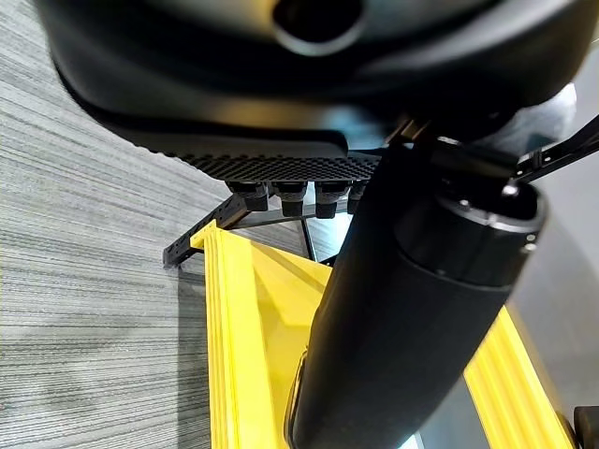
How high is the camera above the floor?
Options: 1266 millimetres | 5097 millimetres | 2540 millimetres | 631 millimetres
631 millimetres
